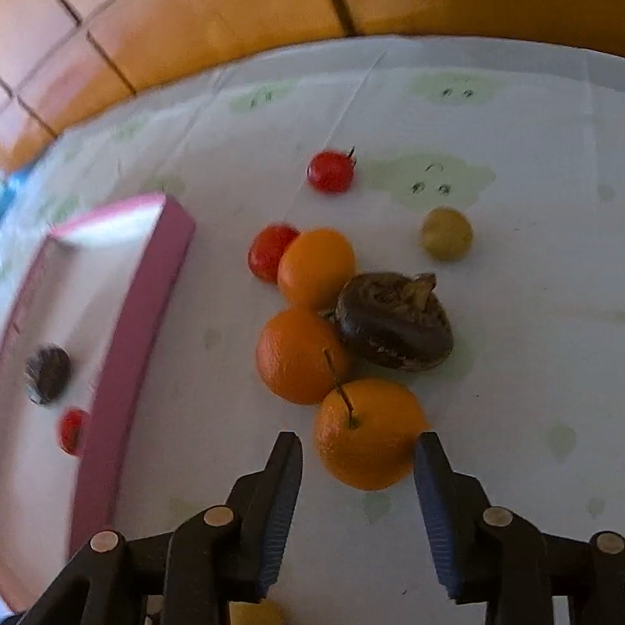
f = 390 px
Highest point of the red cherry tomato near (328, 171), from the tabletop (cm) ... 1.9
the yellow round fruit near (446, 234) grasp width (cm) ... 2.3
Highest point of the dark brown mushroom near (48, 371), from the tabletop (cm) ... 3.2
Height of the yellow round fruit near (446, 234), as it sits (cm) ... 1.9
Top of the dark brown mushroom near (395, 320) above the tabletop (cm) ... 3.5
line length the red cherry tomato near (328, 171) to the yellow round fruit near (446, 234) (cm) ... 7.9
